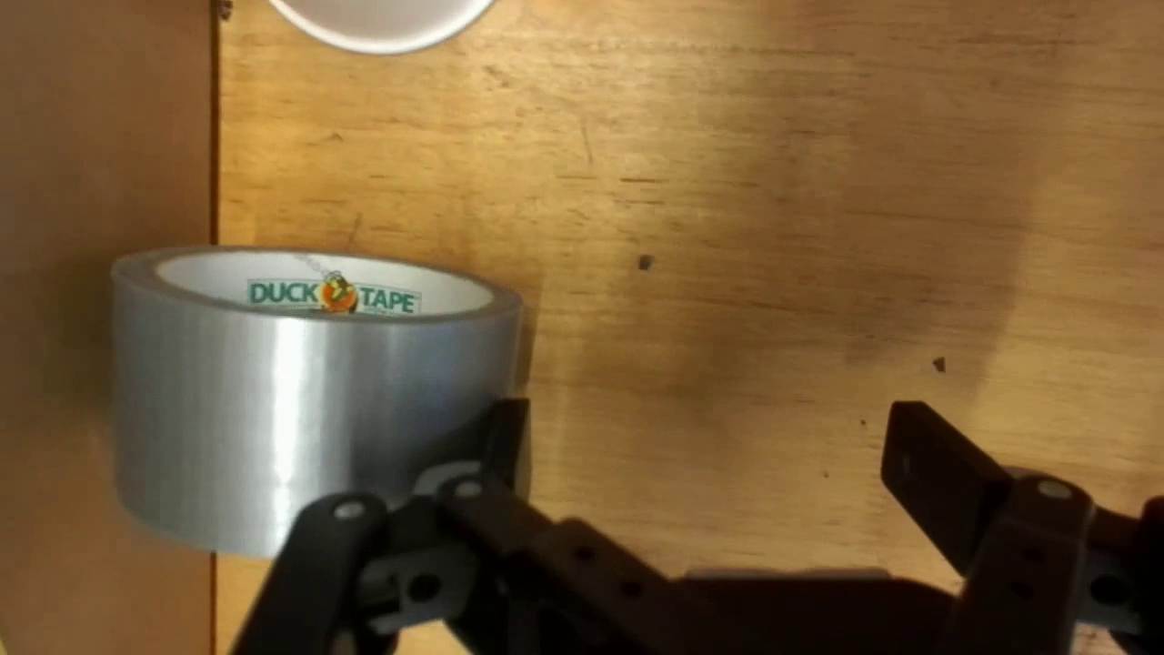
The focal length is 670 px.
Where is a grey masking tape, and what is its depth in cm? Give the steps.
Position in the image: (313, 365)
Opposite edges: (114, 402), (493, 402)
Size in the image = 493 - 114 = 379 px
Real size ~ 7.9 cm
Distance from the camera = focal length * real size / size in the image = 670 * 7.9 / 379 = 14.0 cm
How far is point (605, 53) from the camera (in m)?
0.191
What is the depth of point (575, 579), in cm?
8.6
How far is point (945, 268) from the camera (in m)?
0.194
